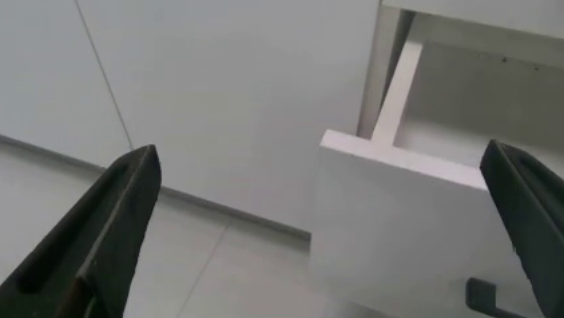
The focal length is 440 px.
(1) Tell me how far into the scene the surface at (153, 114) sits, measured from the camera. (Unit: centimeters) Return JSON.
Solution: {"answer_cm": 57.2}
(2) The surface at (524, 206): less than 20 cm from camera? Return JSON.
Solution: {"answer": true}
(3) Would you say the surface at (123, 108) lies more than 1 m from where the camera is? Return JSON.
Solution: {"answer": false}
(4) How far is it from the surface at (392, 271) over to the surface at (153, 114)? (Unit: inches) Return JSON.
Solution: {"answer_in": 15.1}
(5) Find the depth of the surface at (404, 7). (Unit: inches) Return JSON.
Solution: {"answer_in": 14.2}
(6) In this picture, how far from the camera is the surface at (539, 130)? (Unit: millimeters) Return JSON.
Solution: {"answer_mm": 503}
